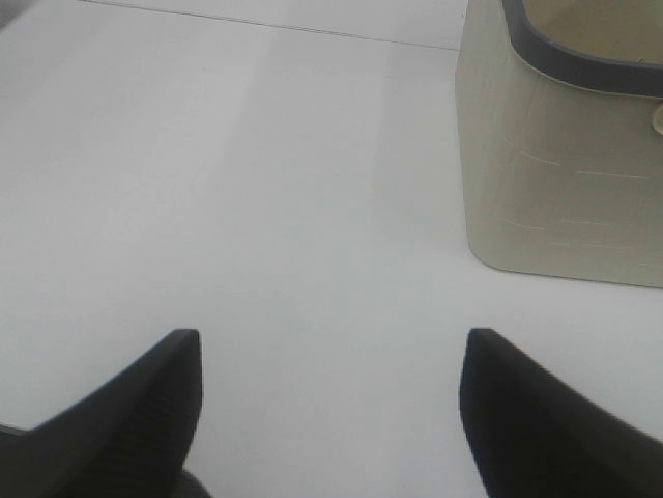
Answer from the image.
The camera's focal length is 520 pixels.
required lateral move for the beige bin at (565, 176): Right.
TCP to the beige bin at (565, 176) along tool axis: 23.7 centimetres.
